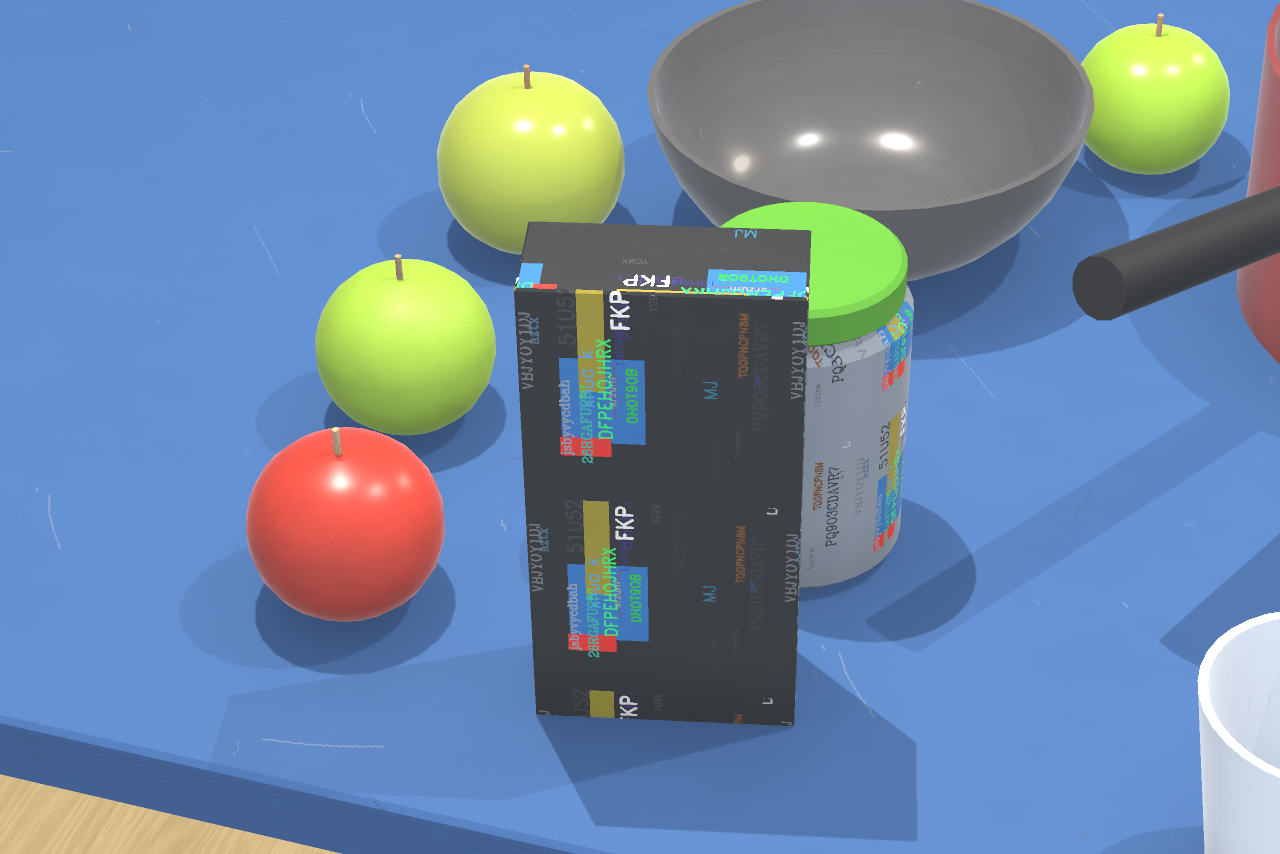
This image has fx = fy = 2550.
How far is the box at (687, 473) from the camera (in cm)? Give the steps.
Physical span ≈ 8.8 cm
Endpoints: (523, 468), (802, 478)
Span in the image = √((802 - 523)² + (478 - 468)²) = 279 px
Distance = focal length × physical span / span in the image = 2550 × 8.8 / 279 = 80.4 cm
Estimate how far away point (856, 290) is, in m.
0.851
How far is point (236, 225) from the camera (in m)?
1.113
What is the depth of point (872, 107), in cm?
114.4
